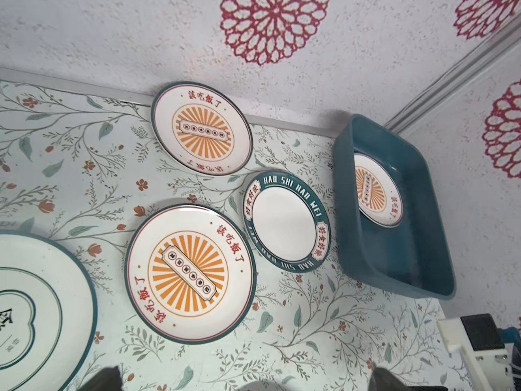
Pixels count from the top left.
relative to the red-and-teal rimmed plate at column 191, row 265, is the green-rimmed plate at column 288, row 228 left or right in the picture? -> Right
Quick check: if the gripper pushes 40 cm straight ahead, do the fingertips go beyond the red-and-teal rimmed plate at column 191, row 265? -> Yes
